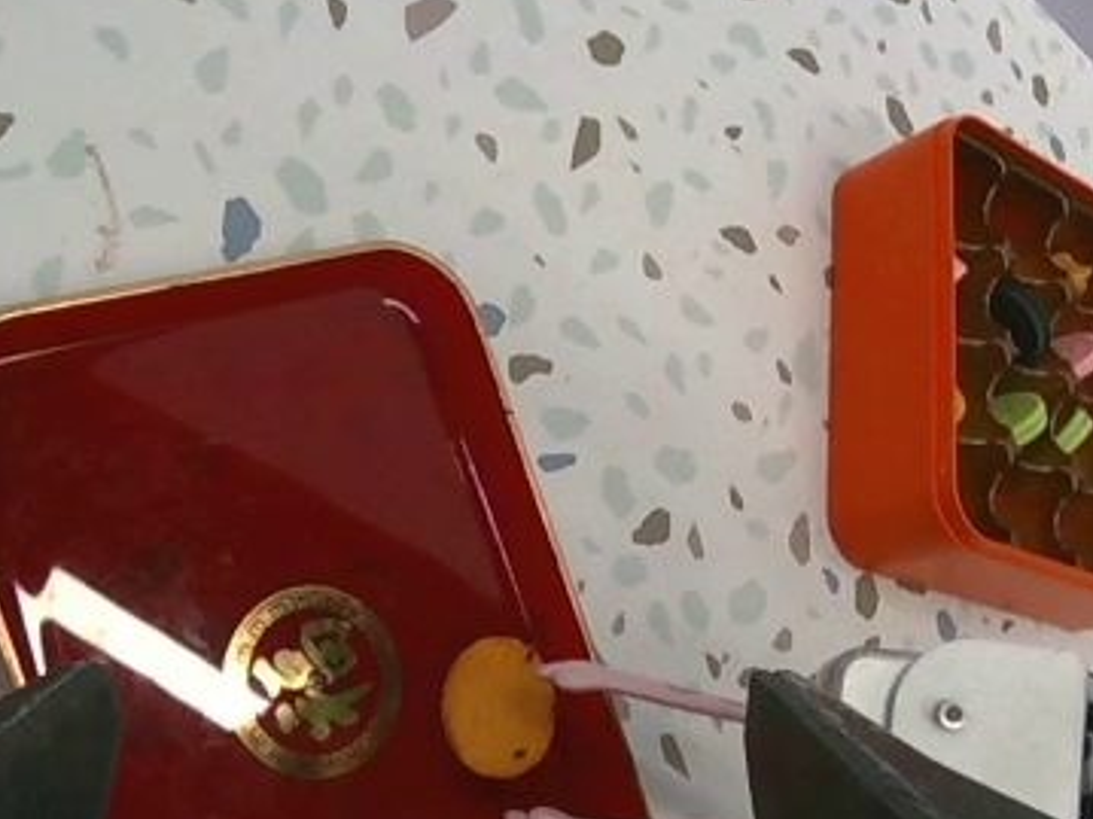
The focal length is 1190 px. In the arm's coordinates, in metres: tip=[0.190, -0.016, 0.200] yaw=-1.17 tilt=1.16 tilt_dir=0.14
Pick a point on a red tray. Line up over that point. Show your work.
Red tray: at (235, 485)
Spot straight below the gripper: (79, 748)
Gap right in the picture ≈ 0.037 m
Gap up in the picture ≈ 0.075 m
Picture right, in the arm's axes = (cos(yaw), sin(yaw)) = (cos(-1.17), sin(-1.17)) = (0.390, -0.921)
Picture up, in the arm's axes = (-sin(yaw), cos(yaw)) = (0.921, 0.390)
Move = gap right × picture right + gap up × picture up = 0.037 × (0.390, -0.921) + 0.075 × (0.921, 0.390) = (0.084, -0.005) m
New position = tip + move = (0.190, -0.016) + (0.084, -0.005) = (0.274, -0.021) m
Distance to move = √(0.084² + (-0.005)²) = 0.084 m
Lined up to begin with (within 0.02 m)? 0.084 ≥ 0.02, so no
